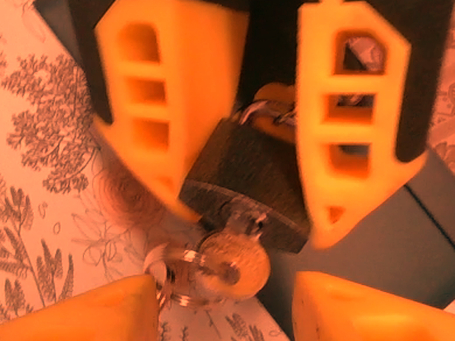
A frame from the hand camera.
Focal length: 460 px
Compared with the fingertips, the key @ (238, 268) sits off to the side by 0.003 m to the right.
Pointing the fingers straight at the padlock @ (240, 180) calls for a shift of 0.004 m to the right and 0.014 m up.
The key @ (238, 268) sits 0.100 m from the camera.
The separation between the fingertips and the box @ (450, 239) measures 0.089 m.
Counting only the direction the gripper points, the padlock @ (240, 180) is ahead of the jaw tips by 0.021 m.
